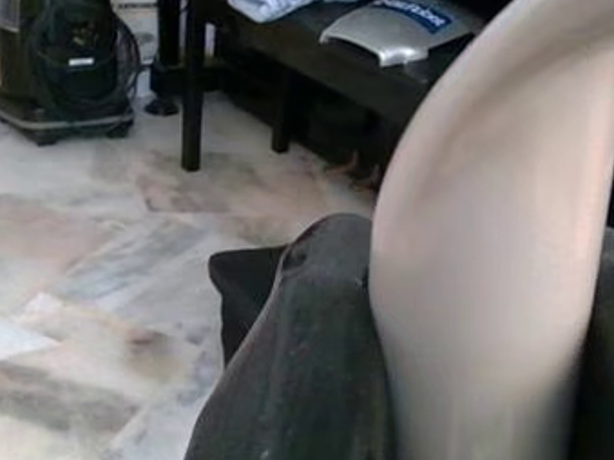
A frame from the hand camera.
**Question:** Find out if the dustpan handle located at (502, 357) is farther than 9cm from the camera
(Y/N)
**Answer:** N

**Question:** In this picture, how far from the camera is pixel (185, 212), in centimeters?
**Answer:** Approx. 142.8cm

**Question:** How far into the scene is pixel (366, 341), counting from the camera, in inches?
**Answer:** Approx. 2.7in

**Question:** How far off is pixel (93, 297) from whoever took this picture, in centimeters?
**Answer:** Approx. 117.3cm

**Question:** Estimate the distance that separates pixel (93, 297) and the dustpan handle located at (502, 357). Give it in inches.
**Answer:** Approx. 45.9in

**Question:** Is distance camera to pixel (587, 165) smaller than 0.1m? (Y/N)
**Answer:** Y

